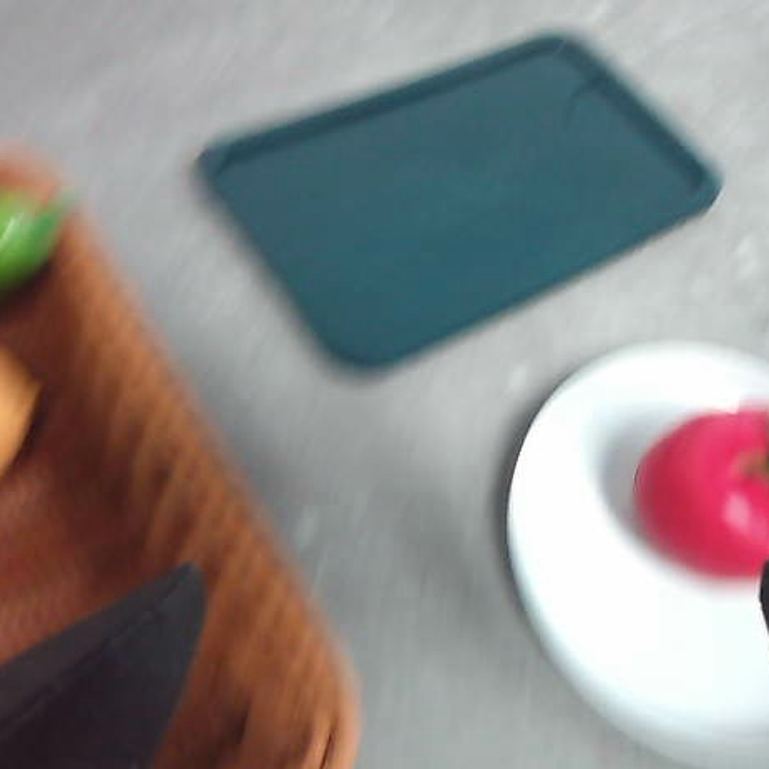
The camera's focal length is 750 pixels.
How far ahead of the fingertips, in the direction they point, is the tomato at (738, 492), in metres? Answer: 0.150
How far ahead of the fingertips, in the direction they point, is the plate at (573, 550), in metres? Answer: 0.182
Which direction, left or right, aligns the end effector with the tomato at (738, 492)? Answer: right
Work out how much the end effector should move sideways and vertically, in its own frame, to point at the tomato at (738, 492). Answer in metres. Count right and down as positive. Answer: [0.094, 0.062]
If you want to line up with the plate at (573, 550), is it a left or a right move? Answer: right
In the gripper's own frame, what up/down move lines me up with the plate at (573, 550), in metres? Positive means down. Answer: 0.107
